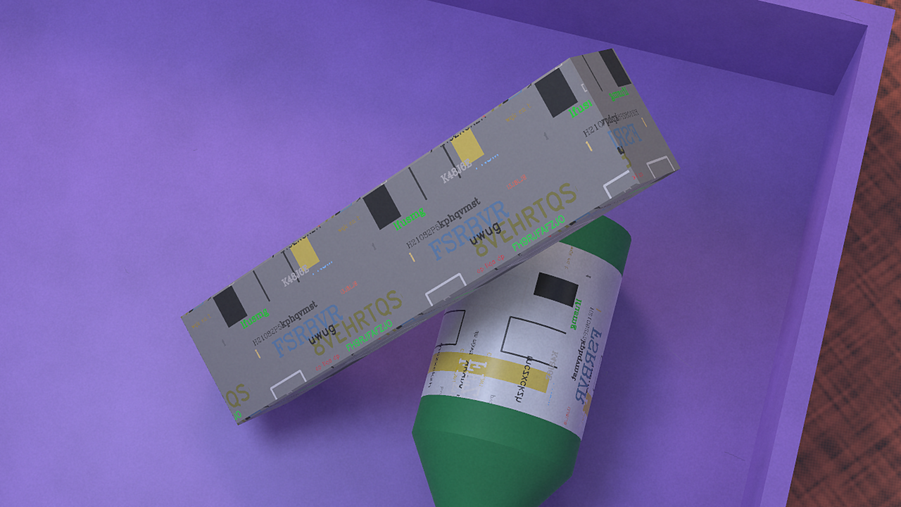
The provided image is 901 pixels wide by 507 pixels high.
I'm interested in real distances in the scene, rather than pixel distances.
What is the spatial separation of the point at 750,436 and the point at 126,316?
24.2 centimetres

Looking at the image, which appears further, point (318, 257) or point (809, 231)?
point (809, 231)

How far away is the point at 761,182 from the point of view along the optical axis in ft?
2.274

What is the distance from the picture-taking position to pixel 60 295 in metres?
0.693

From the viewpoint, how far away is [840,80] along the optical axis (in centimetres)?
68.5

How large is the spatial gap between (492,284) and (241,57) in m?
0.159

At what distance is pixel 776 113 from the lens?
2.297 ft

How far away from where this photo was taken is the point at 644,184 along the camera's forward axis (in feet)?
1.850

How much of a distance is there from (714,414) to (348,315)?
150mm

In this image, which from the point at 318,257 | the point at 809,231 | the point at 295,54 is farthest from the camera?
the point at 295,54

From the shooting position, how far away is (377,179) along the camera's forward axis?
0.700 metres

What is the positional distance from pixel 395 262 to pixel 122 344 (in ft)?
0.462

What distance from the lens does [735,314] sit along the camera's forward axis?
2.231 ft

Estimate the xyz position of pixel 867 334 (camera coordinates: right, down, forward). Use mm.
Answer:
(158, 31, 679)

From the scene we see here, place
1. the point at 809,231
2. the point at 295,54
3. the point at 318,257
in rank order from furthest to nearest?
1. the point at 295,54
2. the point at 809,231
3. the point at 318,257

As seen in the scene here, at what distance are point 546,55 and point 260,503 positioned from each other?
208mm

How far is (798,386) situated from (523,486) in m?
0.100

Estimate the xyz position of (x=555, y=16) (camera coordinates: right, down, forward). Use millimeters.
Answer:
(41, -93, 699)

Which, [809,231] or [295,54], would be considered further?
[295,54]

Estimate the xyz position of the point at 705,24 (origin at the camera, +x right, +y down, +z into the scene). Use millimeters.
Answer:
(95, -85, 669)

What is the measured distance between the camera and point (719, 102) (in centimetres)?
70.2

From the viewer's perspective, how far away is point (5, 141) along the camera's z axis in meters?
0.710
